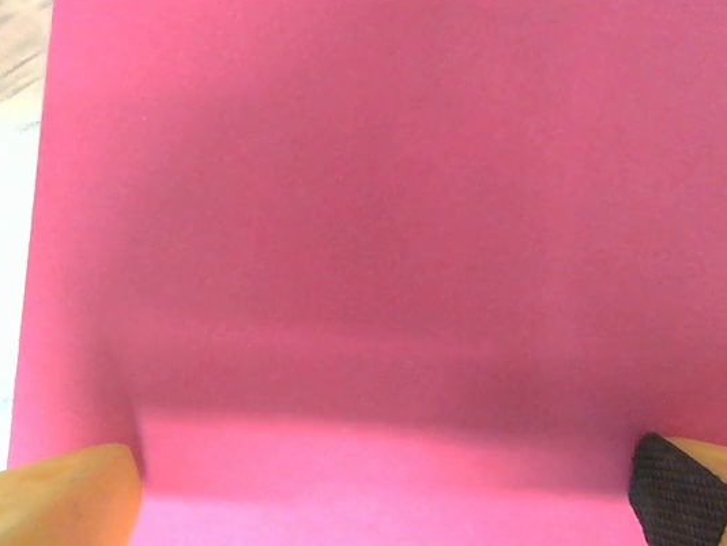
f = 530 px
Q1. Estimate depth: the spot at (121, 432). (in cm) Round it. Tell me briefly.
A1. The spot at (121, 432) lies at roughly 10cm from the camera.

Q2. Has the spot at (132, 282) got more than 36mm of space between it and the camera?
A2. Yes.

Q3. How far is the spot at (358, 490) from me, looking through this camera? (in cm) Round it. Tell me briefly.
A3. From the lens, the spot at (358, 490) is about 10cm away.

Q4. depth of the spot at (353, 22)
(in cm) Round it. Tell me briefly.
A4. The spot at (353, 22) is at a depth of 8cm.

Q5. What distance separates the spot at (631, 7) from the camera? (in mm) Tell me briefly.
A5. Seen from the camera, the spot at (631, 7) lies at a depth of 74mm.

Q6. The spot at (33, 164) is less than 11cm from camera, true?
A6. Yes.

